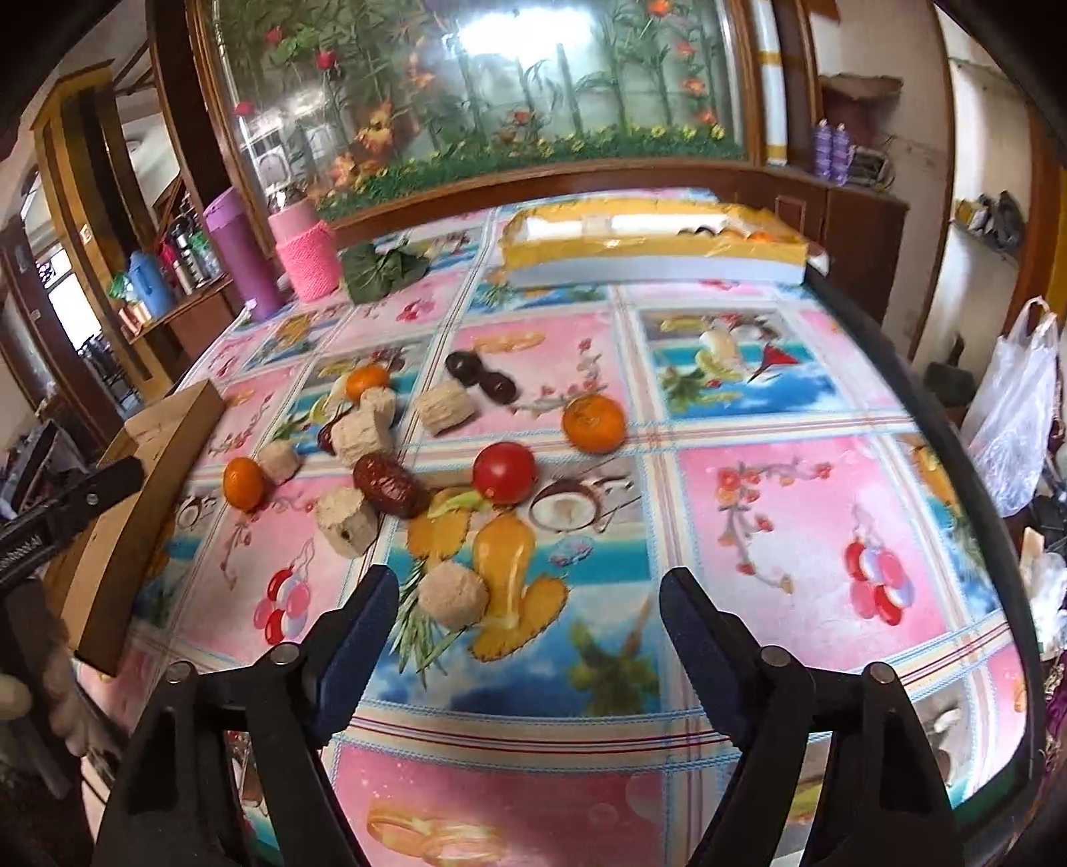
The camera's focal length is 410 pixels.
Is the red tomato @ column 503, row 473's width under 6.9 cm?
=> yes
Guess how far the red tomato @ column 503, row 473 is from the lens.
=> Depth: 18.6 cm.
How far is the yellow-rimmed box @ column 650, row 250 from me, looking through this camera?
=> Estimated at 31.0 cm.
